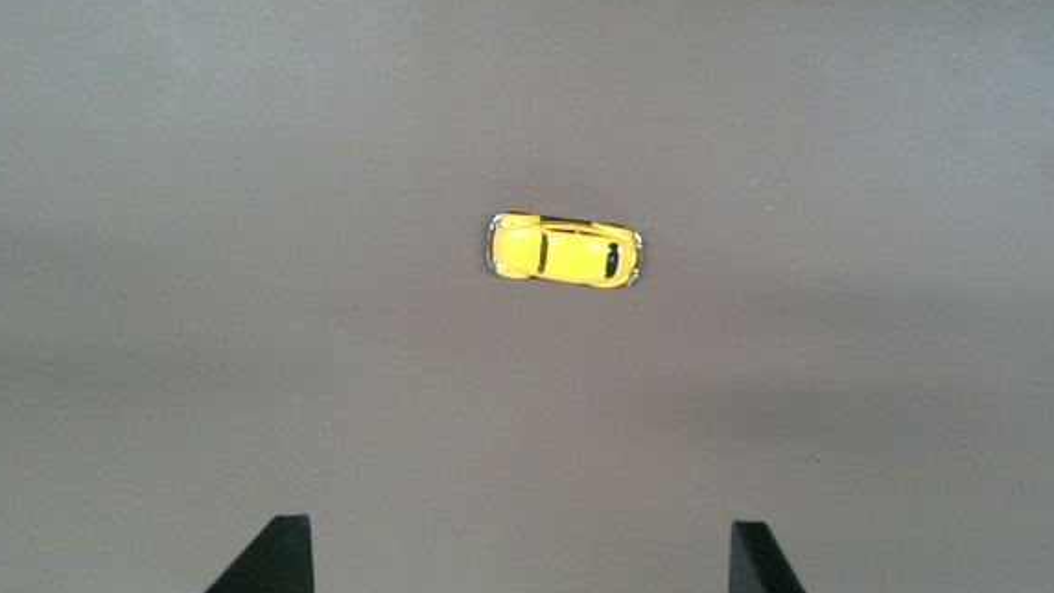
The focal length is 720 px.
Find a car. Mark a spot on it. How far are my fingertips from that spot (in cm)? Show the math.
Where the fingertips would meet: pixel (526, 536), depth ≈ 16.4 cm
Car: pixel (562, 251), depth ≈ 50.7 cm
Ahead = object depth − fingertip depth = 50.7 − 16.4 = 34.3 cm
Right of the fingertips ≈ 0.3 cm
Down from the fingertips ≈ -7.8 cm
Distance = √(ahead² + right² + down²) = √(34.3² + 0.3² + (-7.8)²) = 35.2 cm
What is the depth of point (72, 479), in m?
0.56
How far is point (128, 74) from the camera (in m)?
0.51
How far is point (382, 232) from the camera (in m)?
0.53
